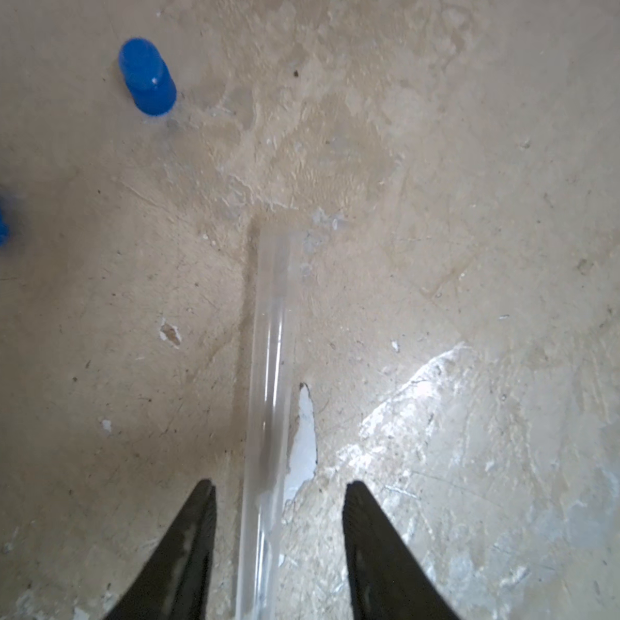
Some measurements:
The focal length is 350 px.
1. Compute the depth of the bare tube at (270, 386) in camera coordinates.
13.0 centimetres
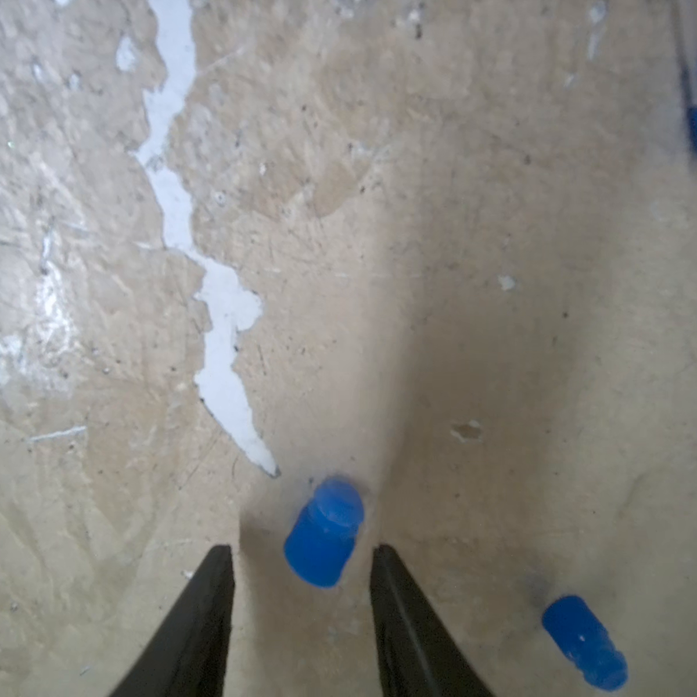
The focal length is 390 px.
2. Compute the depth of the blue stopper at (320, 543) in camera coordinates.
9.6 centimetres
